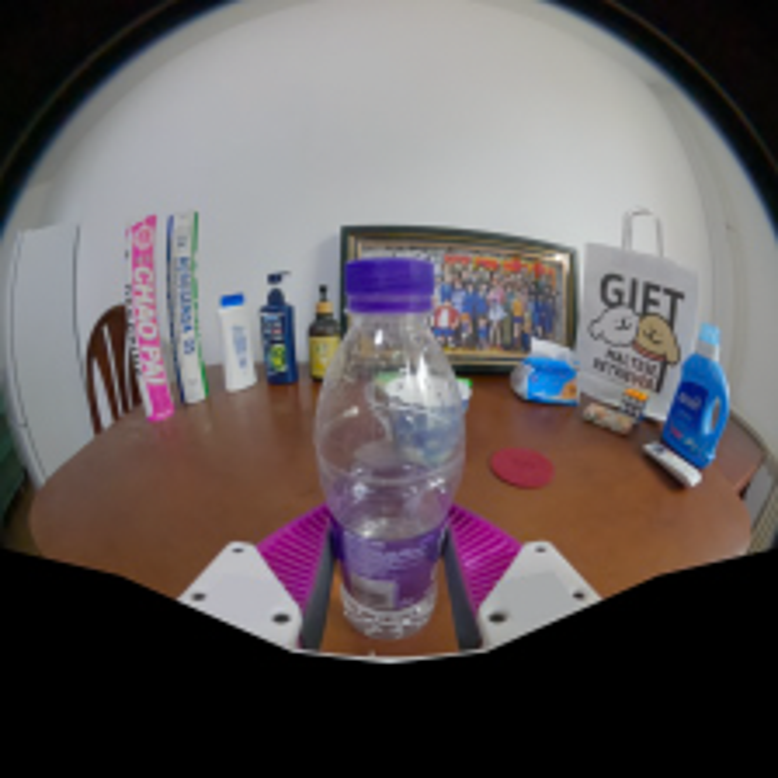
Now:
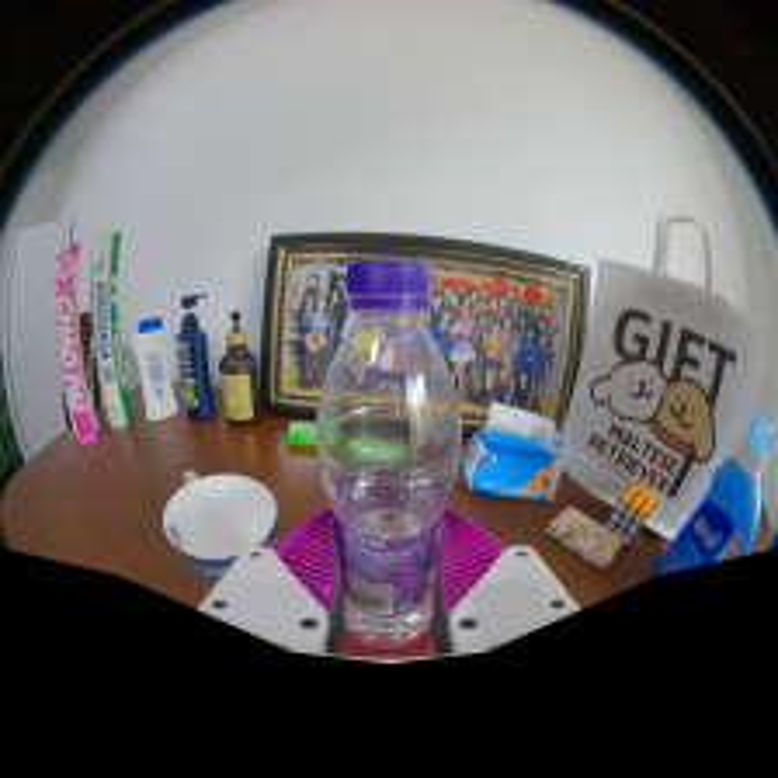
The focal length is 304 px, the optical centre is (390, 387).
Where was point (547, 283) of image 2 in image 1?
[547, 261]
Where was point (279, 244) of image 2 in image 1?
[348, 233]
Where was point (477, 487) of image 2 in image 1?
[531, 396]
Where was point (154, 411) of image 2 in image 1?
[237, 380]
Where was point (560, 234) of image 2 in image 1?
[553, 225]
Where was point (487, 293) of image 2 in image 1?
[508, 270]
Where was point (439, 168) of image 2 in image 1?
[464, 177]
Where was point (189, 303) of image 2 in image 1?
[275, 279]
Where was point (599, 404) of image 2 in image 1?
[596, 338]
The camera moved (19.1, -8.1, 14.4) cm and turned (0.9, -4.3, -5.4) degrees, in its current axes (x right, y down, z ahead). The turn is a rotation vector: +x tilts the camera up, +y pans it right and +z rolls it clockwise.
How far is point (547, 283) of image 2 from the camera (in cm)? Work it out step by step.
Match in image 1: (547, 261)
Lens distortion: too large to triangulate
Estimated depth ≈ 48.4 cm
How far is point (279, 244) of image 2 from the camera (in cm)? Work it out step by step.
Match in image 1: (348, 233)
Lens distortion: too large to triangulate
Estimated depth ≈ 49.0 cm
